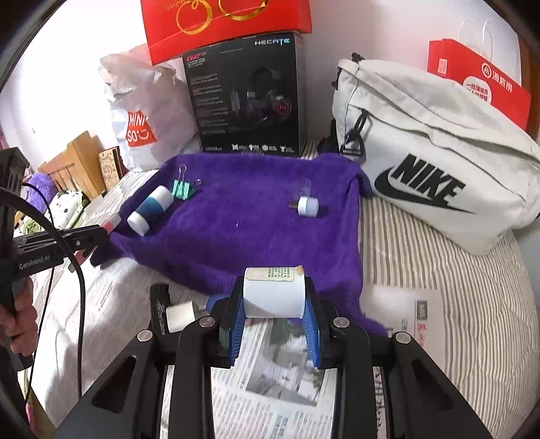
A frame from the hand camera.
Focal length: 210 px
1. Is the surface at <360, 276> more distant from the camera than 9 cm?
Yes.
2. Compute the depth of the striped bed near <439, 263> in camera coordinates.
About 19.2 cm.
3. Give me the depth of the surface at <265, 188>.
About 30.2 cm.
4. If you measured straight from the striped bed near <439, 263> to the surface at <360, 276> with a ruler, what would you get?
About 13.1 cm.
